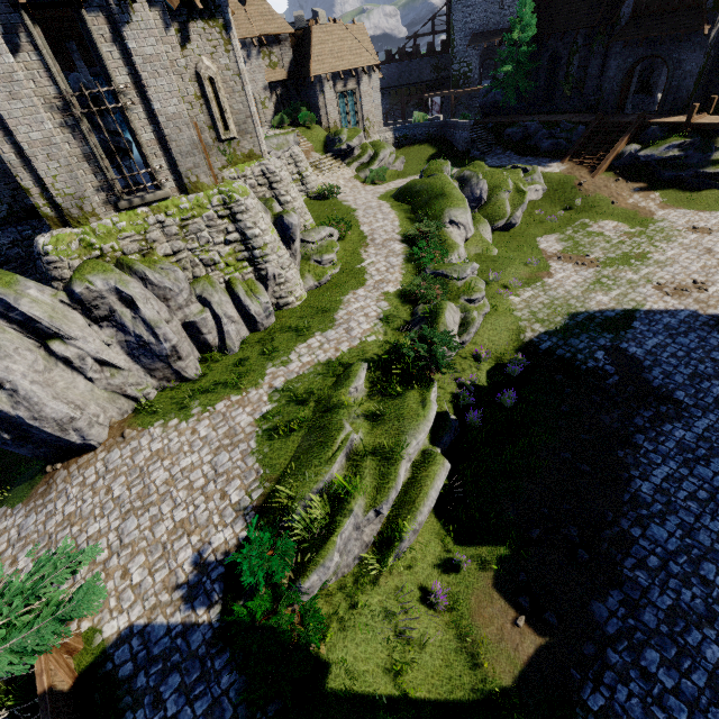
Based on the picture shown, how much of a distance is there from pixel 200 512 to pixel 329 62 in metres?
35.9

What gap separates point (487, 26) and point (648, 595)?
2456 inches

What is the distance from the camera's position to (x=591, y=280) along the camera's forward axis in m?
18.4

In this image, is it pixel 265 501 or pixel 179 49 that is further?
pixel 179 49

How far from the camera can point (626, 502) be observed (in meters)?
10.1

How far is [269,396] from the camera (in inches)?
474

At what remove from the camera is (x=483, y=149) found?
33.7 metres

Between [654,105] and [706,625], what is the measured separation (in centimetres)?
4351

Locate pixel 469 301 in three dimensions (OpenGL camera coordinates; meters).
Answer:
(4.83, 2.55, -15.87)

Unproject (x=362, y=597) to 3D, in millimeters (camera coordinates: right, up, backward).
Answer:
(64, -5386, -8148)

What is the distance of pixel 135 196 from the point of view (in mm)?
12477

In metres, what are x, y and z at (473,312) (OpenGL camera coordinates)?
(4.55, 1.86, -14.34)

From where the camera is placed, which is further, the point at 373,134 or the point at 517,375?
the point at 373,134

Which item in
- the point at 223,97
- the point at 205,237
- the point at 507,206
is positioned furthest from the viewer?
the point at 507,206

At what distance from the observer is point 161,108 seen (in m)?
11.6

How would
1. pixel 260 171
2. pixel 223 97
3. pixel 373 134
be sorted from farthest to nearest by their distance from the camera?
pixel 373 134 > pixel 260 171 > pixel 223 97

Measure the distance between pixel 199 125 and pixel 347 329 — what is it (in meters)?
8.87

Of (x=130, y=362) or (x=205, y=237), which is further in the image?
(x=205, y=237)

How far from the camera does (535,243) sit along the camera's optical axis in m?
22.5

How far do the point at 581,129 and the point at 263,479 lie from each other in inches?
1396

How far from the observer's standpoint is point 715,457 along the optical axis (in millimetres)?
10742

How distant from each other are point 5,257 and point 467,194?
80.4 feet

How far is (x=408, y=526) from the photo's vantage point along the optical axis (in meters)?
9.09
